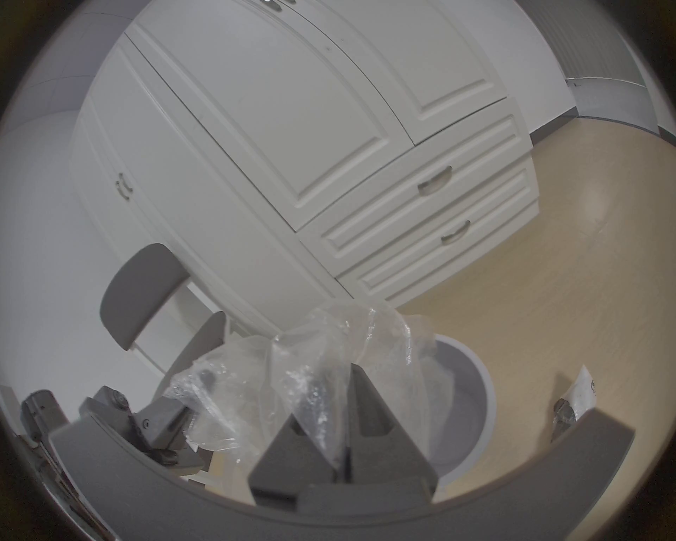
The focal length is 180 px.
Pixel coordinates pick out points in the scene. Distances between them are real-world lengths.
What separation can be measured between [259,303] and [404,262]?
0.530 meters

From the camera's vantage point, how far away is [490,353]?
340 millimetres

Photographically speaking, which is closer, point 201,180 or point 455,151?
point 455,151

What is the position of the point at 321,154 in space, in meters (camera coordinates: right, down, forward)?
(-0.041, -0.289, 0.405)

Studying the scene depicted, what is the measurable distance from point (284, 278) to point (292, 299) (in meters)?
0.092

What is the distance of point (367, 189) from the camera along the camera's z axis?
43.8cm

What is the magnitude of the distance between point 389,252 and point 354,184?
0.223 m

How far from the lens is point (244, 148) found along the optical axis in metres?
0.386

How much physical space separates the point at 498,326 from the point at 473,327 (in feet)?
0.226

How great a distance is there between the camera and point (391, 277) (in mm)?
590

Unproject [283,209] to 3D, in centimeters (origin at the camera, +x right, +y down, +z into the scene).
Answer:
(-14.8, -16.8, 47.4)

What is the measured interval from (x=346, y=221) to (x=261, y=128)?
0.333 meters

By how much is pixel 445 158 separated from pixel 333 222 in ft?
1.140

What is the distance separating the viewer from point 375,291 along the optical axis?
61.3 cm

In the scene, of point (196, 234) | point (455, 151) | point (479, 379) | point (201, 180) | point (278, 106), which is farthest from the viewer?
point (196, 234)

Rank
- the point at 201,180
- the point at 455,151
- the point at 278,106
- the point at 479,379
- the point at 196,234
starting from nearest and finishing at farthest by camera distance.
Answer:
1. the point at 479,379
2. the point at 278,106
3. the point at 455,151
4. the point at 201,180
5. the point at 196,234

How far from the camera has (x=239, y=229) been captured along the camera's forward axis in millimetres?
500

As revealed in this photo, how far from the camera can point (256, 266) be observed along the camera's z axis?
56.4cm

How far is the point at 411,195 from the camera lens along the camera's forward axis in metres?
0.438

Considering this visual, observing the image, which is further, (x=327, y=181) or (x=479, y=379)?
(x=327, y=181)

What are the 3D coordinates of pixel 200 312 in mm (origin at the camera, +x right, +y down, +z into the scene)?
(-604, 183, 673)

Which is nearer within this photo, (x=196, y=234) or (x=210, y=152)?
(x=210, y=152)

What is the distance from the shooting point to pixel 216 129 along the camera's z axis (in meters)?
0.351
